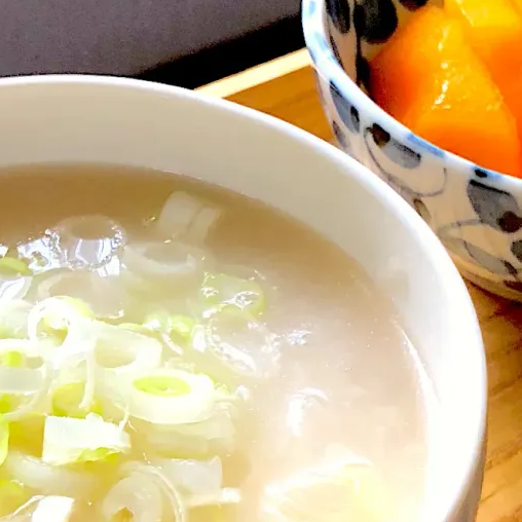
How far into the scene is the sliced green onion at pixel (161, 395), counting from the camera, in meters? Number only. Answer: 0.313
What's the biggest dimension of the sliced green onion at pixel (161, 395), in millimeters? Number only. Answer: 18
